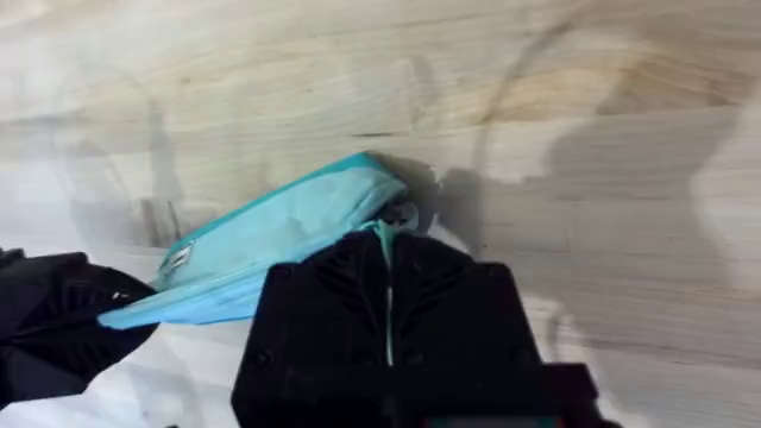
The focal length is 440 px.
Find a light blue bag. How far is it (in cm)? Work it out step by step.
Pixel: (276, 231)
Endpoints: (159, 322), (368, 157)
Apparent size = √((368 − 159)² + (322 − 157)²) = 266 px
Actual size ≈ 16.9 cm
Depth = focal length × actual size ÷ apparent size = 440 × 16.9 ÷ 266 = 28.0 cm
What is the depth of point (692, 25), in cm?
20.8
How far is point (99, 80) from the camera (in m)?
0.403
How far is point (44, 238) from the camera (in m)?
0.502
